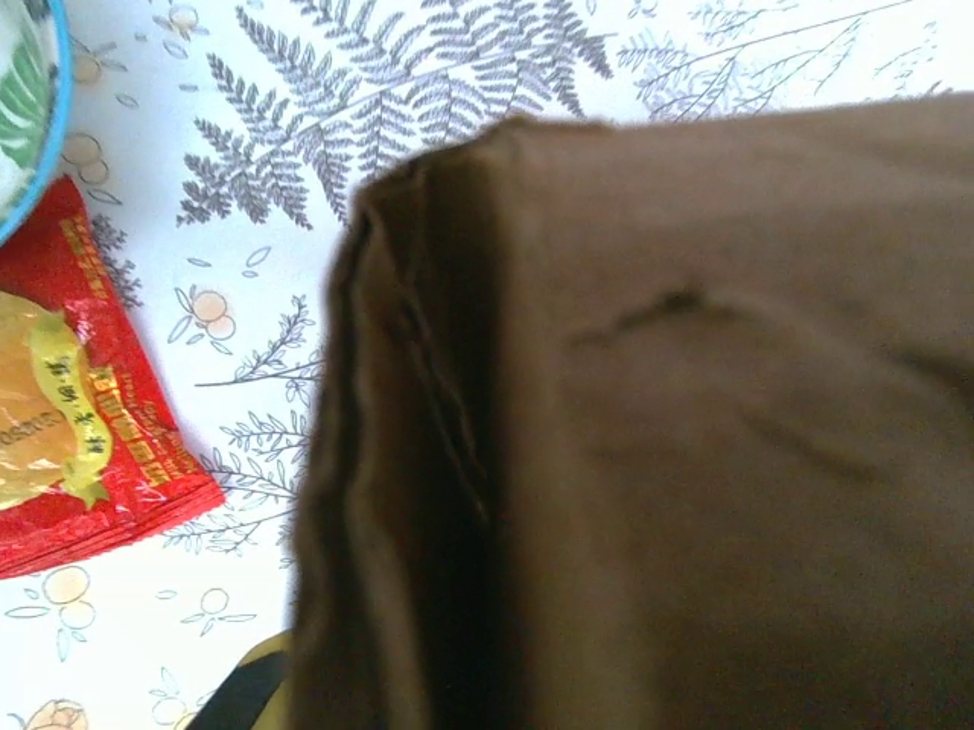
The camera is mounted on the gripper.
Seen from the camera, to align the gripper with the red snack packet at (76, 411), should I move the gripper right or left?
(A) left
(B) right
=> (A)
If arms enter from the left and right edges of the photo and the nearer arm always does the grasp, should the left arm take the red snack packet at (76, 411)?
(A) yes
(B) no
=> (A)
